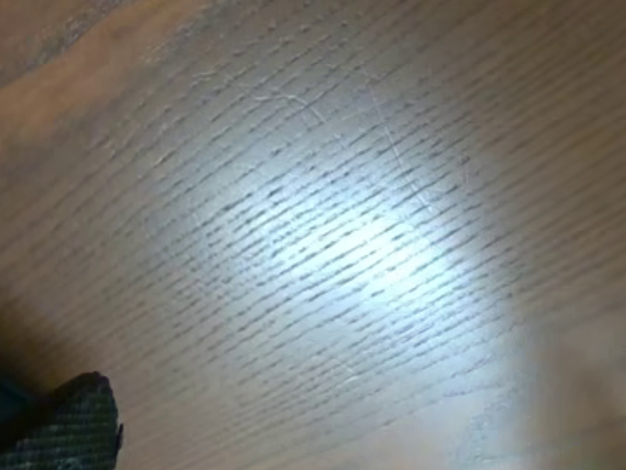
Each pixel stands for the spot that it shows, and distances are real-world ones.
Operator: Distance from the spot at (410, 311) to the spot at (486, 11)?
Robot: 10.7 centimetres
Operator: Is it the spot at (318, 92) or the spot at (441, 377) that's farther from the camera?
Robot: The spot at (441, 377)
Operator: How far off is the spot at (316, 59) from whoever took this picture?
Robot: 15.3 centimetres
